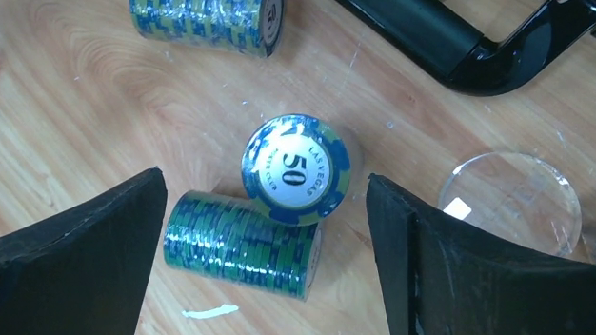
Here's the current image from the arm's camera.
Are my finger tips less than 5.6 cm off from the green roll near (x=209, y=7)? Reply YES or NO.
NO.

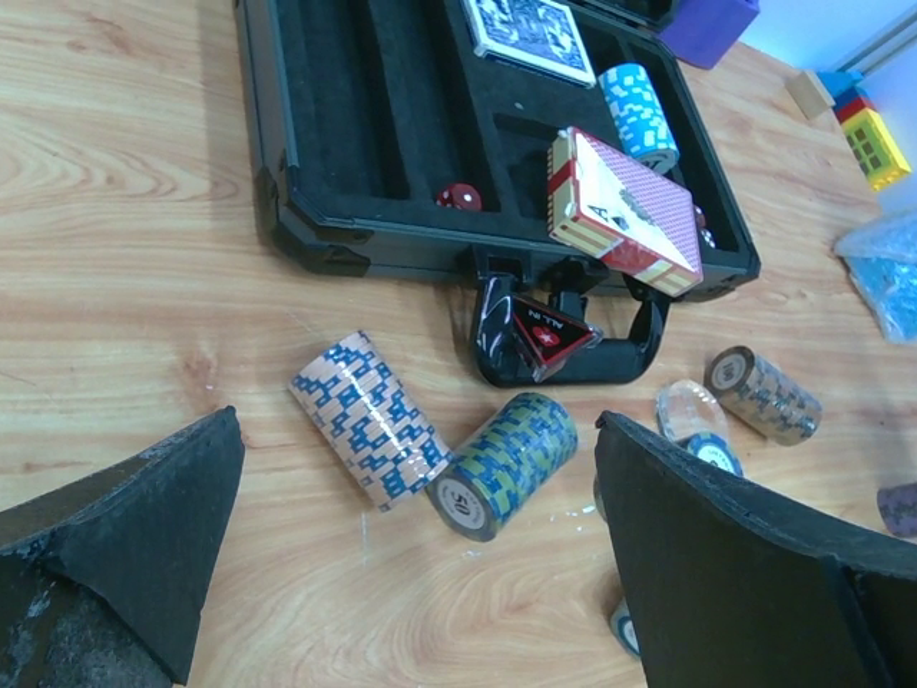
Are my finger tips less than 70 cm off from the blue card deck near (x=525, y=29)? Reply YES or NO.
YES.

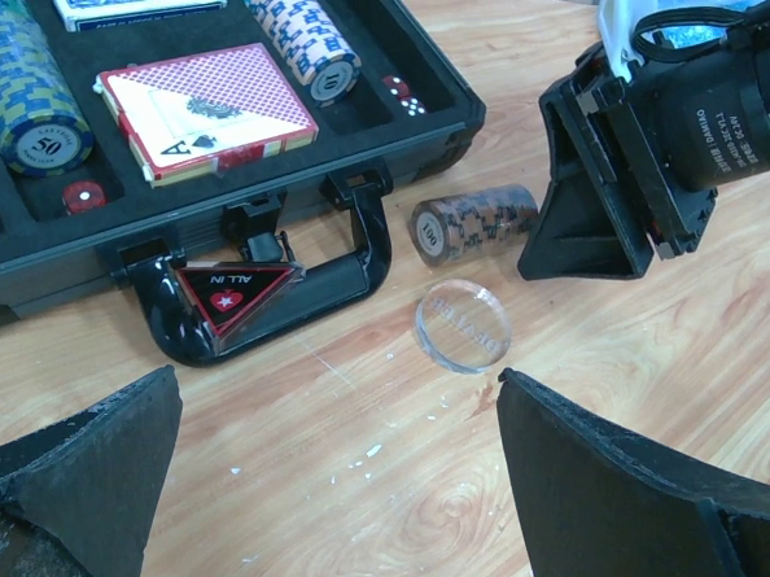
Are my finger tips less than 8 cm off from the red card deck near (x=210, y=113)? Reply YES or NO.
NO.

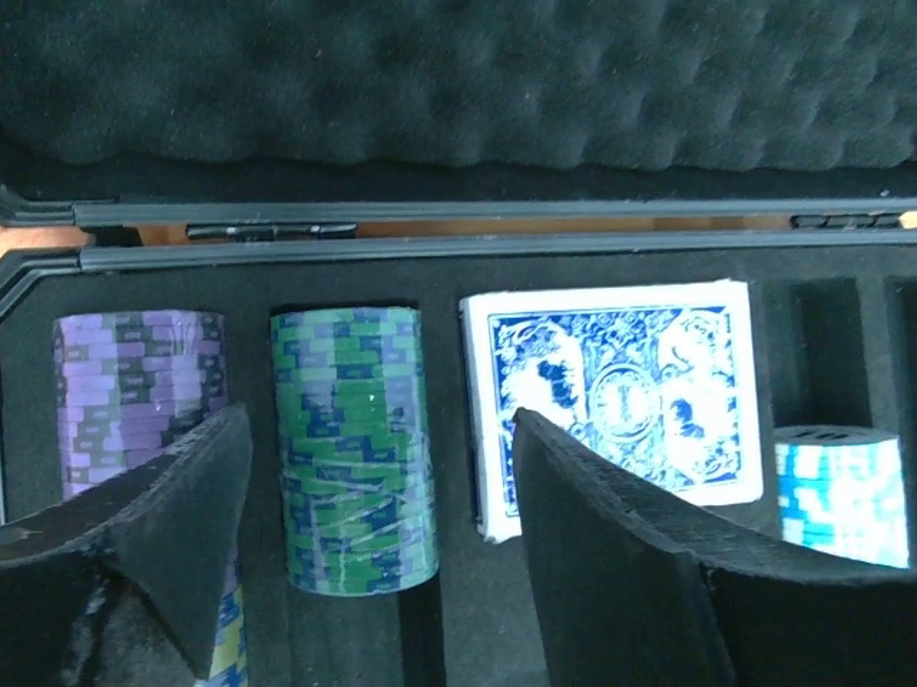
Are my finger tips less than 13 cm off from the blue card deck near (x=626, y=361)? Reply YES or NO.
YES.

